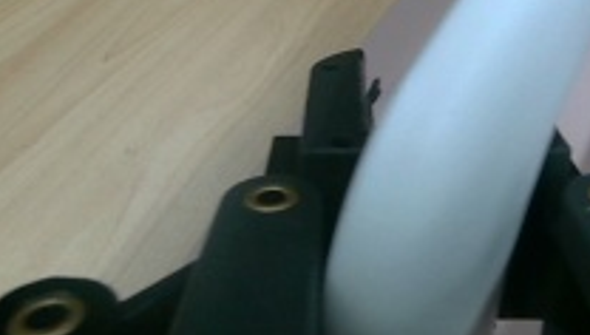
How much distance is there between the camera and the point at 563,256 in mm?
76

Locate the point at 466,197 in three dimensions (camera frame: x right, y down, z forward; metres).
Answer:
(0.021, 0.004, 0.075)

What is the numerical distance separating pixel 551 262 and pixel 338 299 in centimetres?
2.9

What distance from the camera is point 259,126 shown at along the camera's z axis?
0.340m

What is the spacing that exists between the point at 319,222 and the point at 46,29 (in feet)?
1.091

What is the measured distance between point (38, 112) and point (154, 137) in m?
0.063

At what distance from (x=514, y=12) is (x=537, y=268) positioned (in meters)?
0.036

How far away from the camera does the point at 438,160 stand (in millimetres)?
76

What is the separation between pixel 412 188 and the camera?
7.6 centimetres

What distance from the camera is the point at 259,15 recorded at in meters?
0.373

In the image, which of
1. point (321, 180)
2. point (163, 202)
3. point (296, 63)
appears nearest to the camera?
point (321, 180)

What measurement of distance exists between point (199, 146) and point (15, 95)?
0.103 m

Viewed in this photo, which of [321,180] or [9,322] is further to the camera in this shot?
[321,180]

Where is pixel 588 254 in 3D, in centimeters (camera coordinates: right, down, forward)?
(3.3, 1.0, 6.6)

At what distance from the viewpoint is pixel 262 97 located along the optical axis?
1.140 feet

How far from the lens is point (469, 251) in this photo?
76mm

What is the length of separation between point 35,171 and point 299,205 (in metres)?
0.277

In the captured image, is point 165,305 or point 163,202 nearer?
point 165,305

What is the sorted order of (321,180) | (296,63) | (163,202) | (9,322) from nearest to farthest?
1. (9,322)
2. (321,180)
3. (163,202)
4. (296,63)

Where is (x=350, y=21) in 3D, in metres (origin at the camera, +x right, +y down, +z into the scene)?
(0.034, -0.090, 0.372)

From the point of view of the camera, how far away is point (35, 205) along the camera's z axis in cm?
31.6

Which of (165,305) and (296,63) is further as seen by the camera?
(296,63)

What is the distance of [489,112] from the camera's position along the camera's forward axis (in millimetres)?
76
